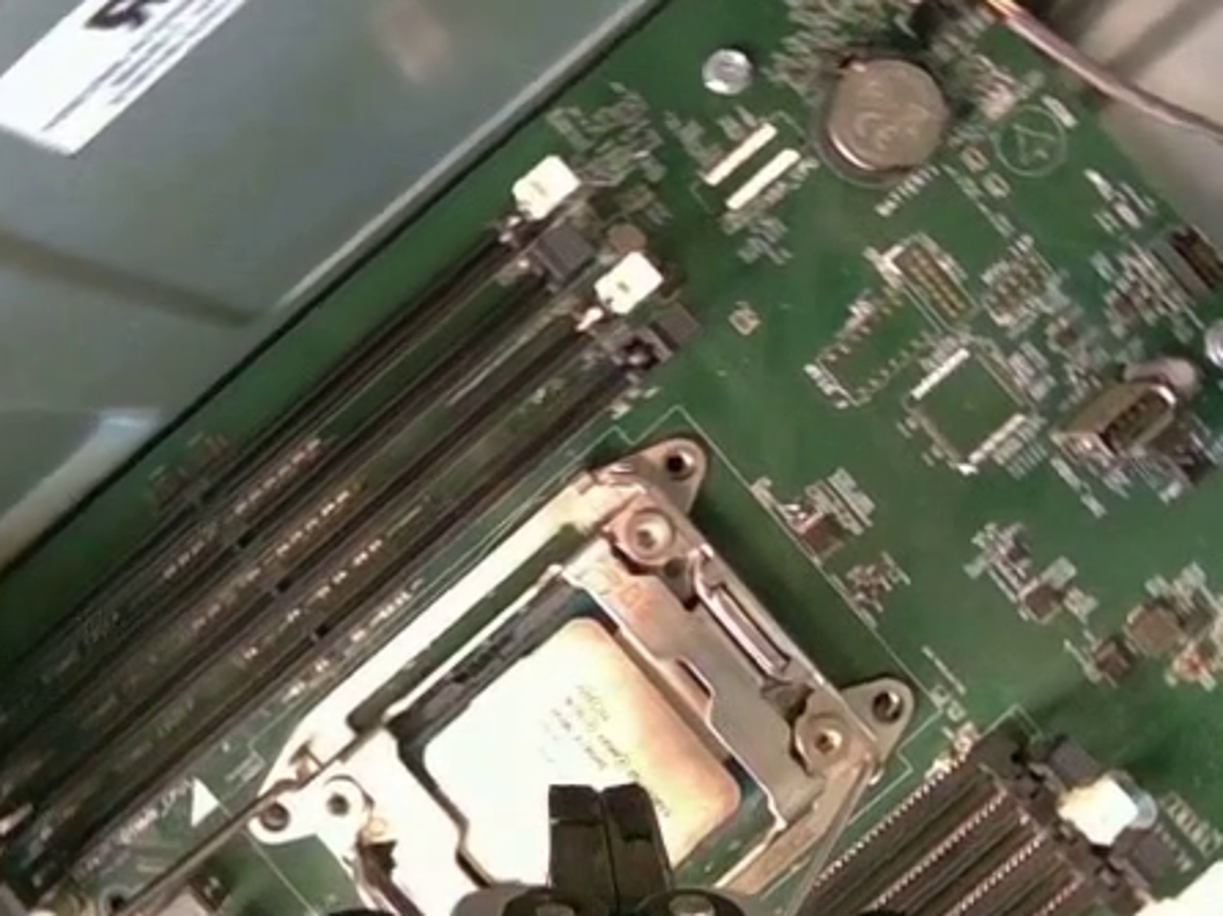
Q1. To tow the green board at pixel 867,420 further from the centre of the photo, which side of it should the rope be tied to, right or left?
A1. right

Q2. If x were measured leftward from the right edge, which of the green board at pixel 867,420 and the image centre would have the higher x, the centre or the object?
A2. the centre

